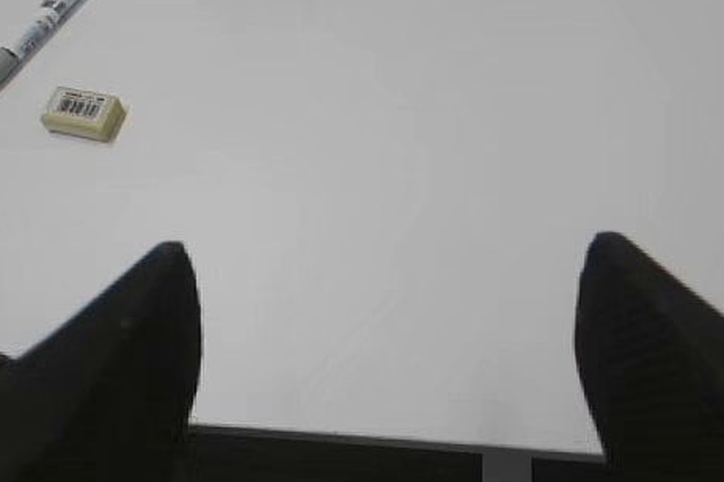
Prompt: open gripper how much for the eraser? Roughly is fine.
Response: 23 millimetres

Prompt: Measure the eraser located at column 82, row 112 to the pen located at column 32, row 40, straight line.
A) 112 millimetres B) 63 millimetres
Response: B

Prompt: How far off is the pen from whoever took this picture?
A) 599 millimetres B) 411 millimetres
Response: B

